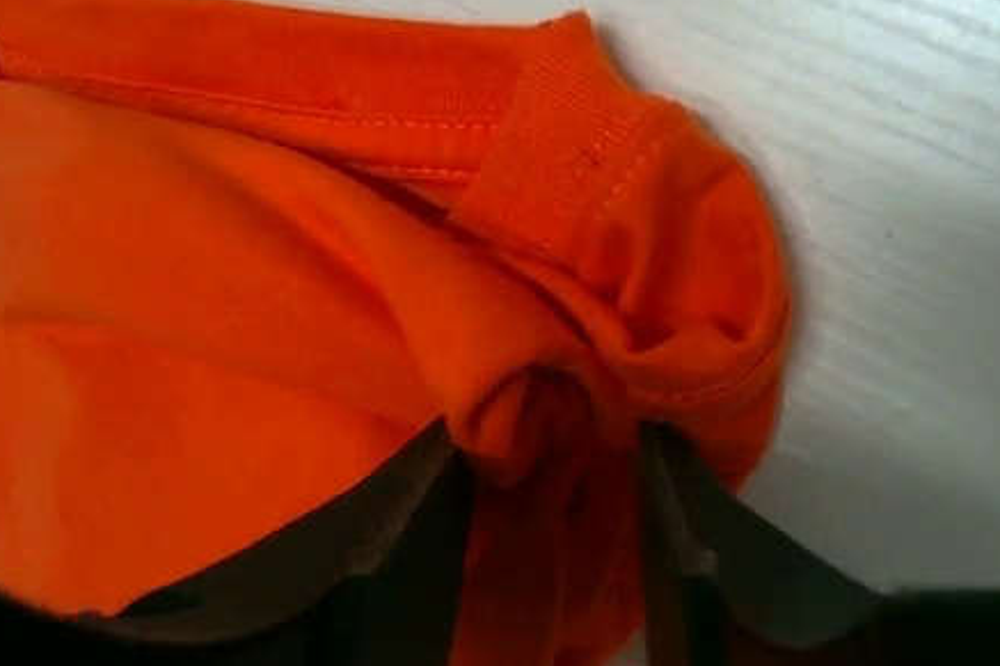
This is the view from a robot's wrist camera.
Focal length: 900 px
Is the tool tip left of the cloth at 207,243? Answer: no
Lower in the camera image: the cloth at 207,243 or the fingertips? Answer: the fingertips
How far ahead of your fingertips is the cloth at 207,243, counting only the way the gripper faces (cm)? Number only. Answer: 4.0
